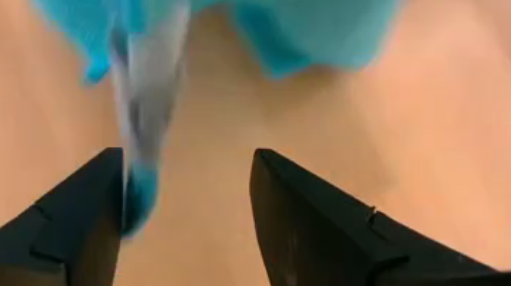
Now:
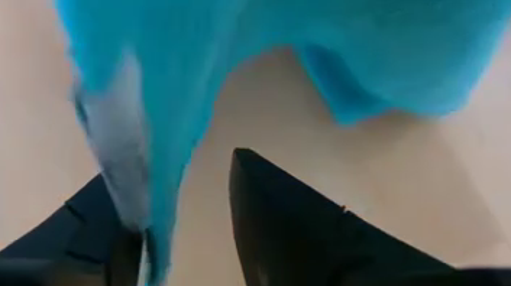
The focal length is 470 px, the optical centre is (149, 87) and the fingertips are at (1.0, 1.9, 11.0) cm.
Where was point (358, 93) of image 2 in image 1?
[286, 49]
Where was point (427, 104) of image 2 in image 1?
[344, 56]
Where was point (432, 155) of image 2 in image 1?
[341, 109]
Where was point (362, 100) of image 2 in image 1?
[289, 56]
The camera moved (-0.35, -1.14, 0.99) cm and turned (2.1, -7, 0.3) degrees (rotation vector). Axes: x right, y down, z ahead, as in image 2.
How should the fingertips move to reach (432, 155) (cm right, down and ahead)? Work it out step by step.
Same point in image 1: (341, 109)
Lens distortion: small
With the camera's turn undone = (341, 109) rotated by (-2.1, 7, -0.3) degrees = (413, 127)
Parallax in y = 127 - 155 = -28 px
Pixels from centre = 127 - 87 = 40 px
Depth = (focal length * move down - pixels from centre * move ahead) / parallax = (470 * (-1.14) - 40 * 0.99) / (-28) = (-535.8 - 39.6) / (-28) = -575.4 / (-28) = 20.6 cm
Right of the camera = (x - centre x) * depth / focal length = (432 - 149) * 20.6 / 470 = 12.4 cm
Down from the camera = (y - centre y) * depth / focal length = (155 - 87) * 20.6 / 470 = 3.0 cm
From the fingertips = (right, down, depth) - fingertips = (12.4, 3.0, 20.6) - (1.0, 1.9, 11.0) = (11.4, 1.1, 9.6) cm
Between the fingers? no
